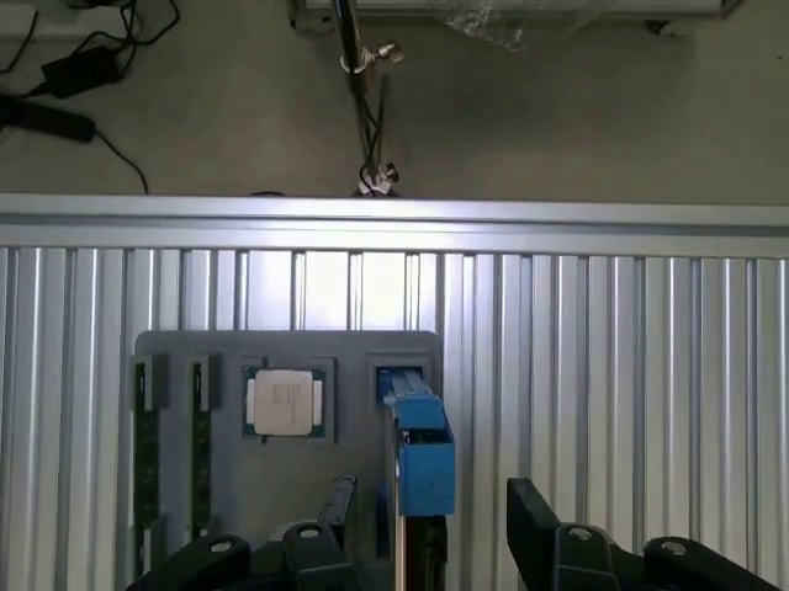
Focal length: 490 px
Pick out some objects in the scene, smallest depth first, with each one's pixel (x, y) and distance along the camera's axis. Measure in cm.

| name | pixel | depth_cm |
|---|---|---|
| blue connector | [425, 451] | 17.5 |
| gray plastic tray | [258, 486] | 32.6 |
| metal pole | [353, 37] | 37.3 |
| black power adapter | [78, 73] | 116.0 |

